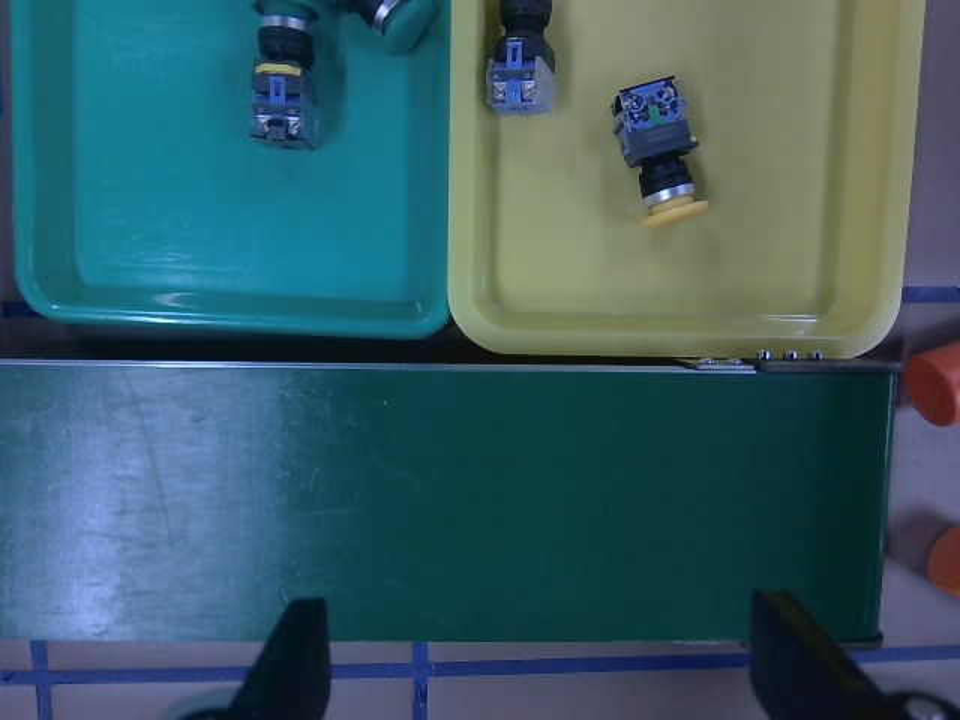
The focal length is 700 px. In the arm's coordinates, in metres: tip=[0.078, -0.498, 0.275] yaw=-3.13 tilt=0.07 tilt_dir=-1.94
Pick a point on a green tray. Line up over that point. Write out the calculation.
Green tray: at (158, 216)
Going straight down, the gripper lands at: (496, 453)
Error right in the picture ≈ -0.195 m
Error up in the picture ≈ 0.137 m
Picture right, in the arm's axes = (cos(yaw), sin(yaw)) = (cos(-3.13), sin(-3.13)) = (-1.000, -0.012)
Picture up, in the arm's axes = (-sin(yaw), cos(yaw)) = (0.012, -1.000)
Move = error right × picture right + error up × picture up = -0.195 × (-1.000, -0.012) + 0.137 × (0.012, -1.000) = (0.197, -0.135) m
Goal = tip + move = (0.078, -0.498) + (0.197, -0.135) = (0.275, -0.633) m
Distance to move = √(0.197² + (-0.135)²) = 0.239 m
Lined up already (within 0.02 m)? 0.239 ≥ 0.02, so no
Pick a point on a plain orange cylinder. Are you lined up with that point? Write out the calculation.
Plain orange cylinder: at (932, 371)
Going straight down, the gripper lands at: (496, 453)
Error right in the picture ≈ 0.266 m
Error up in the picture ≈ 0.034 m
Picture right, in the arm's axes = (cos(yaw), sin(yaw)) = (cos(-3.13), sin(-3.13)) = (-1.000, -0.012)
Picture up, in the arm's axes = (-sin(yaw), cos(yaw)) = (0.012, -1.000)
Move = error right × picture right + error up × picture up = 0.266 × (-1.000, -0.012) + 0.034 × (0.012, -1.000) = (-0.266, -0.037) m
Goal = tip + move = (0.078, -0.498) + (-0.266, -0.037) = (-0.188, -0.535) m
Distance to move = √((-0.266)² + (-0.037)²) = 0.269 m
Lined up (within 0.02 m)? 0.269 ≥ 0.02, so no
